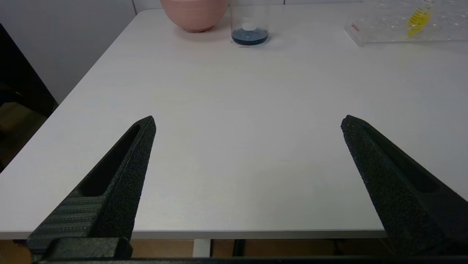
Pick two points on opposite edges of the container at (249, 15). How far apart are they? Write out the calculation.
Physical size ≈ 7.3 cm
Opposite edges: (231, 22), (268, 22)
Apparent size = 268 − 231 = 37 px
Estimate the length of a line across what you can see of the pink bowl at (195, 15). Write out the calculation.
Physical size ≈ 11.3 cm
Opposite edges: (168, 16), (223, 16)
Apparent size = 223 − 168 = 55 px
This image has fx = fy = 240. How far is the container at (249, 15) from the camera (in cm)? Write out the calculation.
Distance from the camera = focal length × physical size ÷ apparent size = 240 × 7.3 ÷ 37 = 47.4 cm
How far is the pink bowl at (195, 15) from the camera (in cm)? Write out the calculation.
Distance from the camera = focal length × physical size ÷ apparent size = 240 × 11.3 ÷ 55 = 49.3 cm
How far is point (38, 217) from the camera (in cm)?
21.8
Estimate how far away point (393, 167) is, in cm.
8.4
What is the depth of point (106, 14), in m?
0.658
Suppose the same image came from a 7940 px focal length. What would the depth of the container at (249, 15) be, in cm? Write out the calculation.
Distance from the camera = focal length × physical size ÷ apparent size = 7940 × 7.3 ÷ 37 = 1566.5 cm
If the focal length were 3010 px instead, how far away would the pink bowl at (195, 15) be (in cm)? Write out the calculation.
Distance from the camera = focal length × physical size ÷ apparent size = 3010 × 11.3 ÷ 55 = 618.4 cm
